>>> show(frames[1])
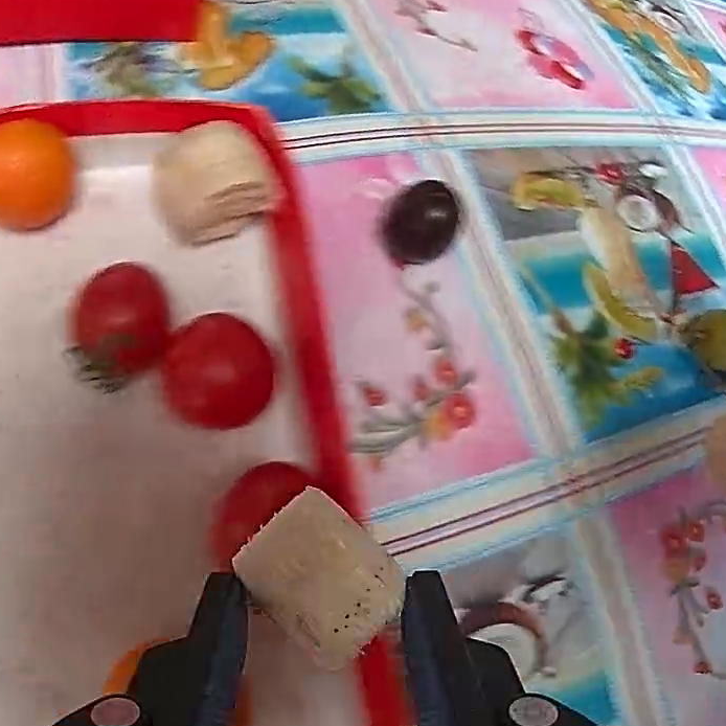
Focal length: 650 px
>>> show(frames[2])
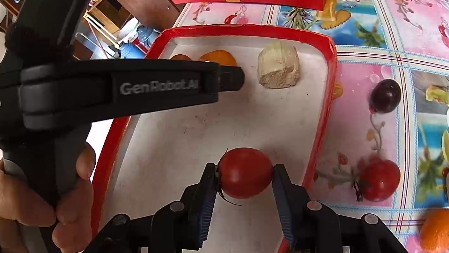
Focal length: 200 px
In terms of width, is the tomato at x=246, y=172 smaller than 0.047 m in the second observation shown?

yes

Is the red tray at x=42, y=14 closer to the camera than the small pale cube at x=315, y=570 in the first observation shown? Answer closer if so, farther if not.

farther

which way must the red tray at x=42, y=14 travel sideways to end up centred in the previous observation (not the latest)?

right

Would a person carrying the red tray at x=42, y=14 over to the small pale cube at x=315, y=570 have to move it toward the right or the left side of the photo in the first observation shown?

right

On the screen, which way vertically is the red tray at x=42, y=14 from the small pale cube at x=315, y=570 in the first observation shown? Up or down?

up

